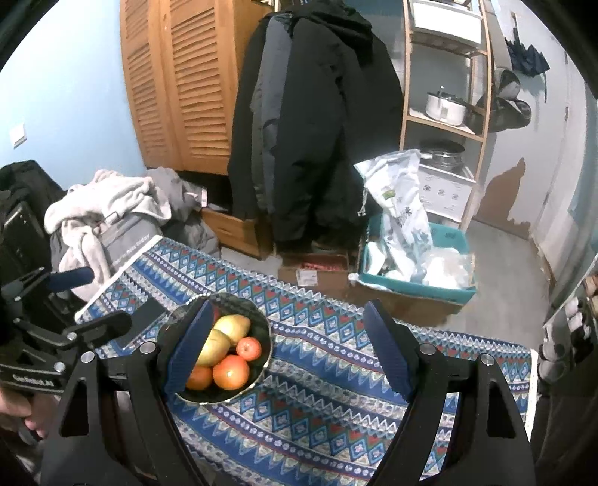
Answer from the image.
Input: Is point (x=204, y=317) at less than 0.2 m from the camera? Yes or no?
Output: Yes.
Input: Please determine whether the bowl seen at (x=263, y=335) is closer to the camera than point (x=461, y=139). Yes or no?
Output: Yes.
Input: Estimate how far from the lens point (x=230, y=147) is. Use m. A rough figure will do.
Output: Maybe 0.76 m.
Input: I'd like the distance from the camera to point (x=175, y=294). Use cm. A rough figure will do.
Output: Approximately 52 cm.
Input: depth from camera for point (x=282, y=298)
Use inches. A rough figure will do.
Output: Its depth is about 19 in.
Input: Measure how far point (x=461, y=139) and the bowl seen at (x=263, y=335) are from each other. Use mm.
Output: About 1016 mm apart.
